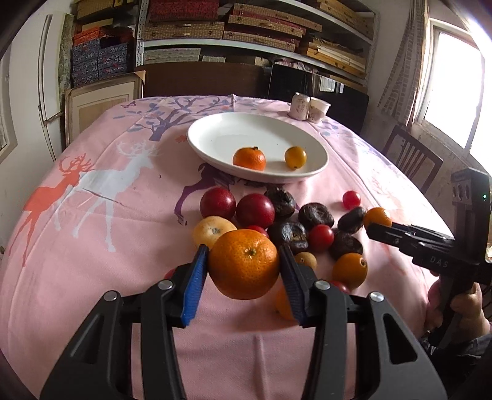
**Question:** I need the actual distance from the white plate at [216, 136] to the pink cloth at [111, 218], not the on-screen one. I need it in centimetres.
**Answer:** Straight line: 24.7 cm.

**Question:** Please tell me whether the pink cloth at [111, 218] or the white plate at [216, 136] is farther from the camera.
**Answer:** The white plate is farther.

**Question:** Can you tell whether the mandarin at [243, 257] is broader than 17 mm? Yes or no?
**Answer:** yes

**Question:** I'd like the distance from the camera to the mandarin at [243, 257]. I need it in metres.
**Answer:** Roughly 0.098 m.

